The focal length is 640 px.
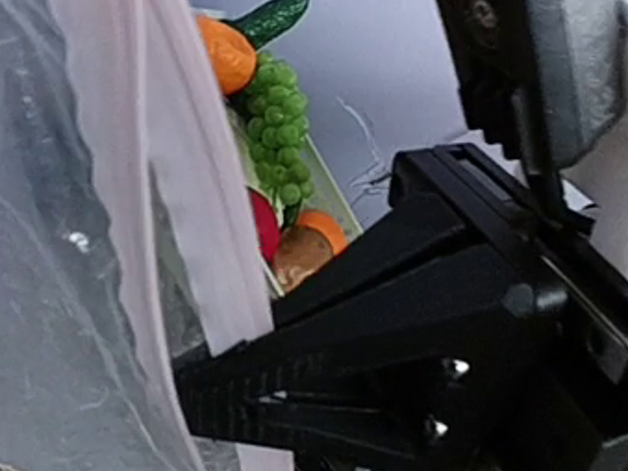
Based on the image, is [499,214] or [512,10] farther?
[499,214]

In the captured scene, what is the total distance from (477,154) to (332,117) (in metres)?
0.558

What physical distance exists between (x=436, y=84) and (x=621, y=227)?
22.57 inches

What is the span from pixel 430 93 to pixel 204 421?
0.600 meters

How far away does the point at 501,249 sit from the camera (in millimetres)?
138

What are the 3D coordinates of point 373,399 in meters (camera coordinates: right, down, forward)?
(0.016, 0.042, 0.160)

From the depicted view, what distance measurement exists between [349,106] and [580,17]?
0.626m

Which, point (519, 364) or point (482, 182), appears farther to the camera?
point (482, 182)

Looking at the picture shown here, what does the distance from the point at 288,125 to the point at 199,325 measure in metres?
0.412

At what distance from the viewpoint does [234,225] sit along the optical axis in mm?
115

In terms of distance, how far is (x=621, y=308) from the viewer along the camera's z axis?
0.130 metres

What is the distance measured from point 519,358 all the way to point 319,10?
0.625 m

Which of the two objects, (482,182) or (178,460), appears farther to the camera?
(482,182)

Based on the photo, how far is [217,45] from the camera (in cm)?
50.2

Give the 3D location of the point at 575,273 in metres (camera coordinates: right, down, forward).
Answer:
(0.061, 0.009, 0.141)

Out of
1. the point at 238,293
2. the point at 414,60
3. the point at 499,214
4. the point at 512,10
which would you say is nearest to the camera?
the point at 512,10

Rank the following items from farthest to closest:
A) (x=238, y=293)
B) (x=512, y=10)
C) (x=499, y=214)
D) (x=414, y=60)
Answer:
1. (x=414, y=60)
2. (x=499, y=214)
3. (x=238, y=293)
4. (x=512, y=10)

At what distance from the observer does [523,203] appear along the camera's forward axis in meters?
0.159

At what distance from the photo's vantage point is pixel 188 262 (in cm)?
11.7

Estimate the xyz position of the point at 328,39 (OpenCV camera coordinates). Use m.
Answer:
(0.019, -0.220, 0.698)

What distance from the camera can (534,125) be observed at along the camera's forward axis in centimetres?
11.3

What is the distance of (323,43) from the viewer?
27.64 inches

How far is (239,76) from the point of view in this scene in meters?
0.525
